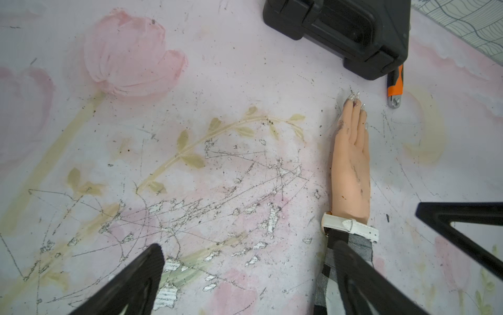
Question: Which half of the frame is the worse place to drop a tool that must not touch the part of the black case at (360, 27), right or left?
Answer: right

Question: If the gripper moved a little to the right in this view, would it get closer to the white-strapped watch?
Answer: yes

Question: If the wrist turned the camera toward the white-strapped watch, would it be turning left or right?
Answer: right

